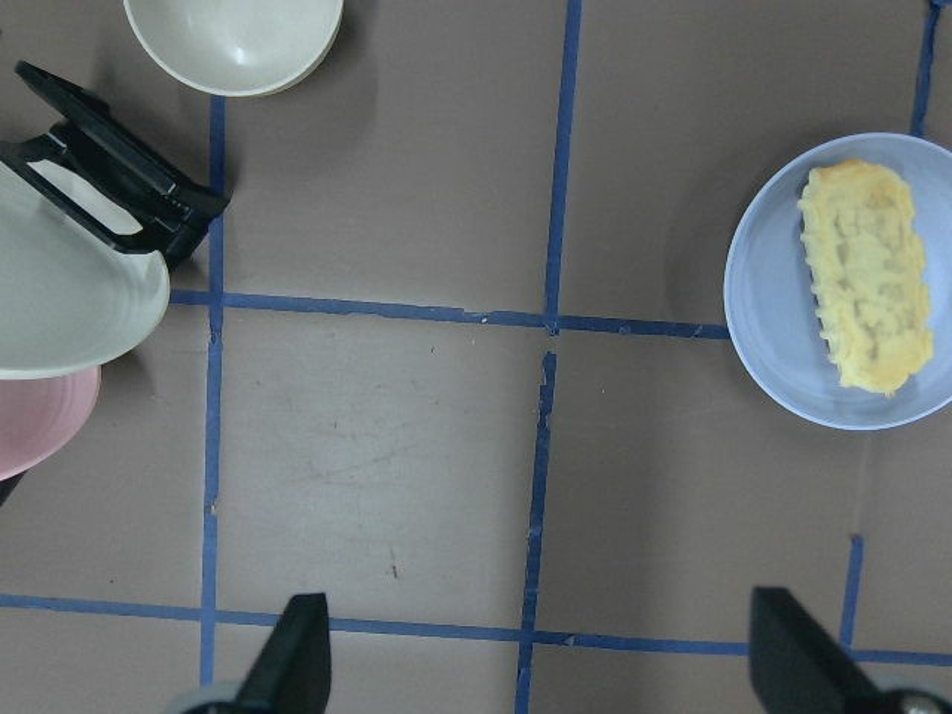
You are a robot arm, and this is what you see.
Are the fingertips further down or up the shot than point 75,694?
In the shot, the fingertips appear further up.
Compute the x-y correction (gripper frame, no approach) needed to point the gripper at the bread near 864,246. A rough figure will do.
It's 23 cm right and 10 cm up.
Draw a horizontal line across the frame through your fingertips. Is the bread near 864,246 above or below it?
In the frame, the bread near 864,246 is above the fingertips.
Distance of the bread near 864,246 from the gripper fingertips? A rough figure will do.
My estimate: 38 cm.
